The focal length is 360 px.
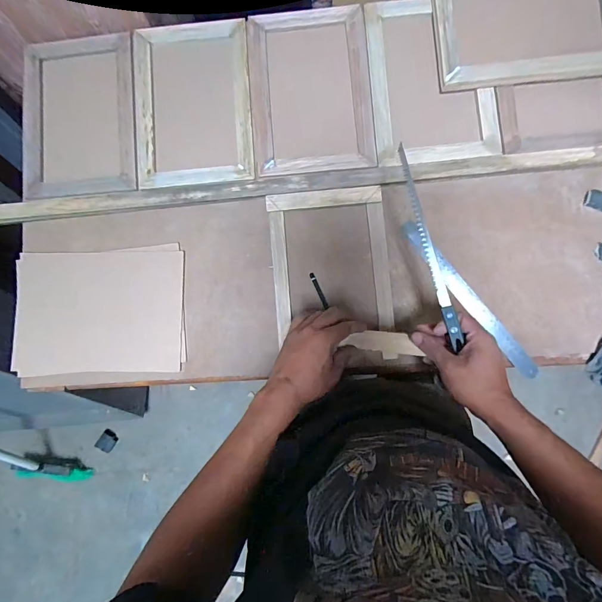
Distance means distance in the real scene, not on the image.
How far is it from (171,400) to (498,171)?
1277mm

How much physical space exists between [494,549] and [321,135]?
24.29 inches

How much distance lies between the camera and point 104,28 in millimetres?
672

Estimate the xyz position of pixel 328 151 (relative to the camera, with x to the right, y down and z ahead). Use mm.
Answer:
(48, -264, 635)

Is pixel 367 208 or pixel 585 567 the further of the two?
pixel 367 208

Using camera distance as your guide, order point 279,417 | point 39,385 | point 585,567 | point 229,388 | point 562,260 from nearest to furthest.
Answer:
point 585,567 < point 279,417 < point 562,260 < point 39,385 < point 229,388

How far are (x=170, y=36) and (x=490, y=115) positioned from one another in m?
0.59

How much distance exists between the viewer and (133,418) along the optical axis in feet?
4.41

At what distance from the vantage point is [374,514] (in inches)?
11.48

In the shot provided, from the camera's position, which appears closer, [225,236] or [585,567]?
[585,567]

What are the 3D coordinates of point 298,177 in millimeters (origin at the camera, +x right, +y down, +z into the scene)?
(-4, -212, 620)

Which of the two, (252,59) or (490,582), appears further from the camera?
(252,59)

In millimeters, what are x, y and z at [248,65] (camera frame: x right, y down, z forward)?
(-95, -423, 646)

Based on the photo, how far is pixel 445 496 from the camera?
28.6 cm

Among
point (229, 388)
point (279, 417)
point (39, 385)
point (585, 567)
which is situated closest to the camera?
point (585, 567)

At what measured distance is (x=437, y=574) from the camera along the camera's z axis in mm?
239

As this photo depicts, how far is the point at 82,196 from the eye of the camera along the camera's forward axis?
64.6cm

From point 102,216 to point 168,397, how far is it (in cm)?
90.7

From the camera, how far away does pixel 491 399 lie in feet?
1.39

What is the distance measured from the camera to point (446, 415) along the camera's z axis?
564mm

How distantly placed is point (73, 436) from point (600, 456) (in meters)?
1.89

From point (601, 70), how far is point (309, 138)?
1.614 ft

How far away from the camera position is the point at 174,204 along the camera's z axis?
2.073 ft
